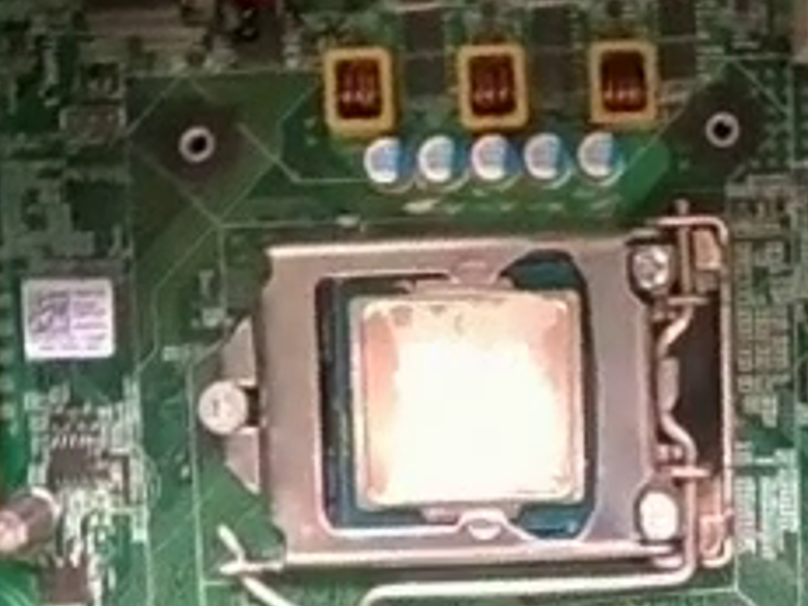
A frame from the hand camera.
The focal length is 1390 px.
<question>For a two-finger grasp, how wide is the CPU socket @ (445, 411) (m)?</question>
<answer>Best guess: 0.051 m.</answer>
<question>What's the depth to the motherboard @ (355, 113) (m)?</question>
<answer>0.194 m or so.</answer>
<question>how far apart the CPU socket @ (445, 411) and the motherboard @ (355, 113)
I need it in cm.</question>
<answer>About 4.3 cm, straight-line.</answer>
